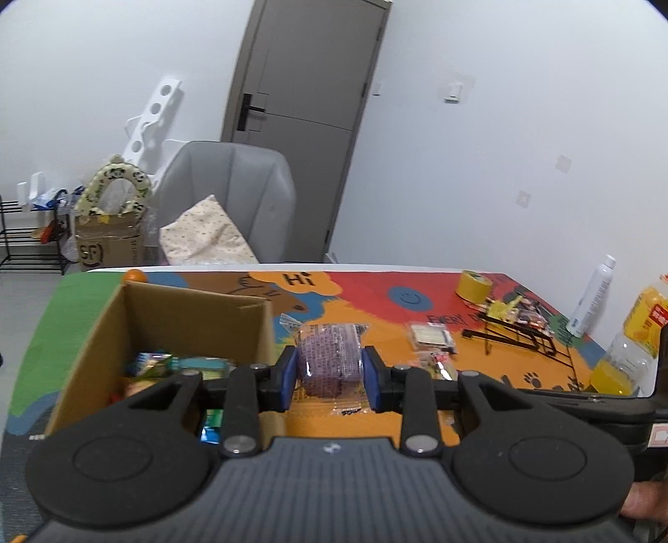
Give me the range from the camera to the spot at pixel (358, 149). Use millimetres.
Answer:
1951 millimetres
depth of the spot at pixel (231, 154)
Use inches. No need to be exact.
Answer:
40 inches
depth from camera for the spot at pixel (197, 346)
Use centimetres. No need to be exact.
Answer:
31 centimetres
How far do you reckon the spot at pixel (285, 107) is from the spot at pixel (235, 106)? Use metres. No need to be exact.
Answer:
0.31 metres
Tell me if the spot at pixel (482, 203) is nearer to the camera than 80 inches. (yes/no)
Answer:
Yes
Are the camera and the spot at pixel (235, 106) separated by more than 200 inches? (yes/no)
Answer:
No
